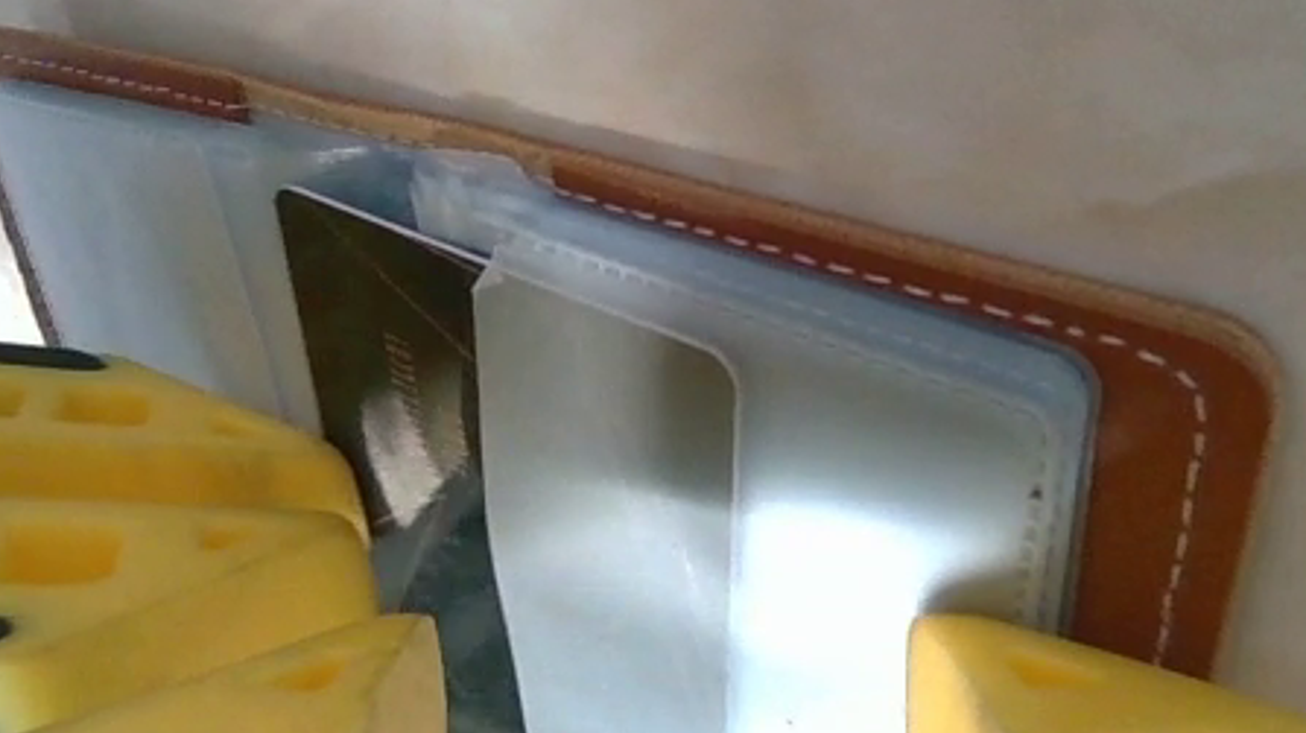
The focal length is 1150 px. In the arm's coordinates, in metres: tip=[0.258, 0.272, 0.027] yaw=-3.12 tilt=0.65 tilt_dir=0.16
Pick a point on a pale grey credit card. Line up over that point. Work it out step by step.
Pale grey credit card: pixel (600, 603)
Spot straight below the gripper: (743, 598)
Error right in the image ~ -0.015 m
Error up in the image ~ -0.010 m
Image right, in the arm's axes = (cos(yaw), sin(yaw)) = (cos(-3.12), sin(-3.12)) = (-1.000, -0.022)
Image up, in the arm's axes = (-sin(yaw), cos(yaw)) = (0.022, -1.000)
Move = error right * image right + error up * image up = -0.015 * (-1.000, -0.022) + (-0.010) * (0.022, -1.000) = (0.015, 0.010) m
Target = tip + move = (0.258, 0.272) + (0.015, 0.010) = (0.273, 0.282) m
Distance to move = sqrt(0.015**2 + 0.010**2) = 0.018 m
Lined up before the move (within 0.02 m)? 0.018 < 0.02, so yes
